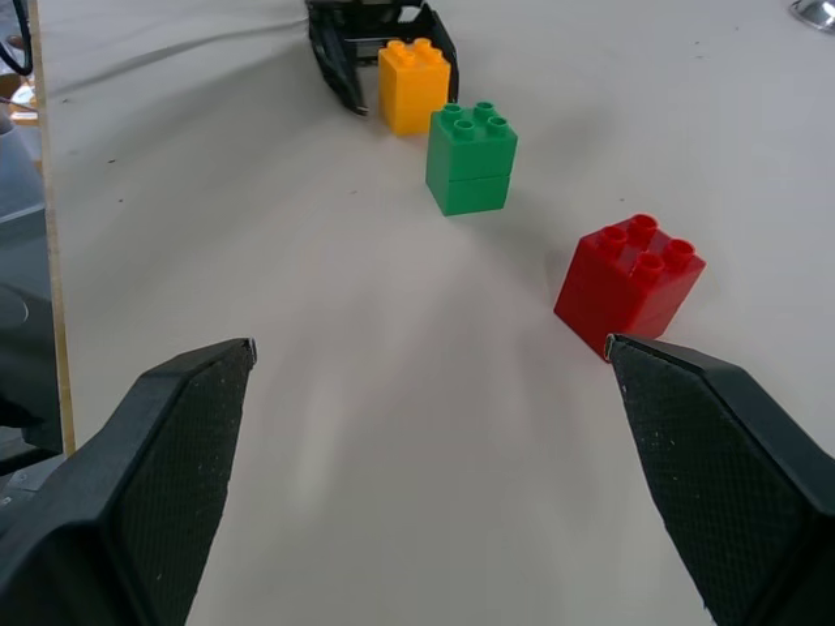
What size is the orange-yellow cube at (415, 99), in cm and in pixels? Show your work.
Physical span ≈ 4.7 cm
Edge pixels: (414, 42), (416, 133)
Apparent span = sqrt((416 - 414)^2 + (133 - 42)^2) = 91 px
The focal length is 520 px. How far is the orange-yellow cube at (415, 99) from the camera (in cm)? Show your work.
Distance from the camera = focal length * physical span / apparent span = 520 * 4.7 / 91 = 26.9 cm
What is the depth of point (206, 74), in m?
0.32
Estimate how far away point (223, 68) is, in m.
0.33
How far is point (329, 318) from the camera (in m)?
0.19
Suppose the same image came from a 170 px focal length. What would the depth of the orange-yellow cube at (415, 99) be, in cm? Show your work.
Distance from the camera = focal length * physical span / apparent span = 170 * 4.7 / 91 = 8.8 cm
